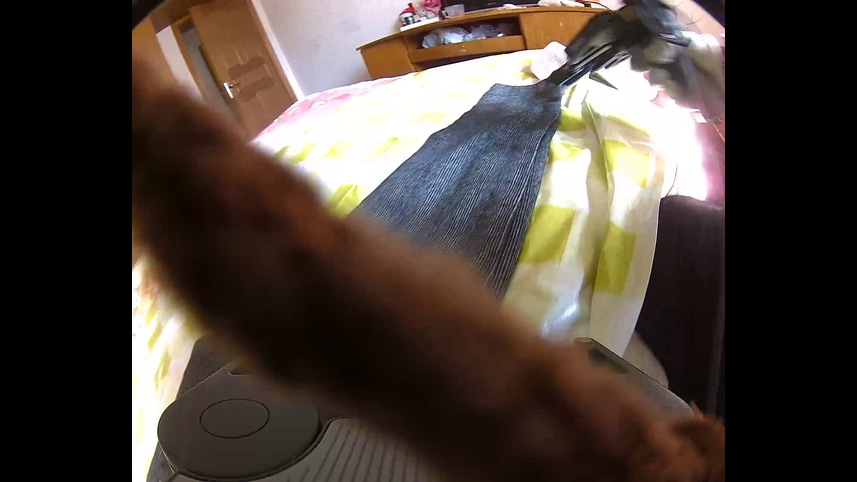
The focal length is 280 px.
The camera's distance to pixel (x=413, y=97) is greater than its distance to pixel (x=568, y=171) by 279 mm.
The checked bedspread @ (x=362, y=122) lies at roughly 455 mm from the camera.
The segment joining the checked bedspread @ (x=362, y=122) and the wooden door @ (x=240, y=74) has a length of 2537 mm.
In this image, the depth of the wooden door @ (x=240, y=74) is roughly 1719 mm.
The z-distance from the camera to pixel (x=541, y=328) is 142 mm.
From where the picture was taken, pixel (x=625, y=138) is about 210 mm away.
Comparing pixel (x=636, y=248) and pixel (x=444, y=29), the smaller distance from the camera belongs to pixel (x=636, y=248).
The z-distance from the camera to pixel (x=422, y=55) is 1159 mm.
